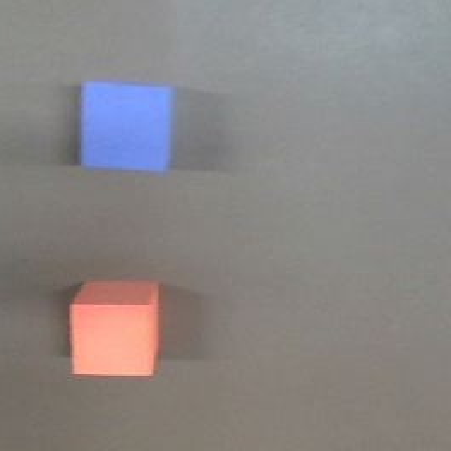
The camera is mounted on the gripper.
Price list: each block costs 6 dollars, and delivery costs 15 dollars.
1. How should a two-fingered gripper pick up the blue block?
Close the fingers gently on two opposite sides of it, then lift straight up.
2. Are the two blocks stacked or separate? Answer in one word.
Separate
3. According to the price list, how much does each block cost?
6 dollars
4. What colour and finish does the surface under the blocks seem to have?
Plain, smooth grey
5. To pick up the orange block located at 114,330, how wide is it across in m? Just the number.
0.069
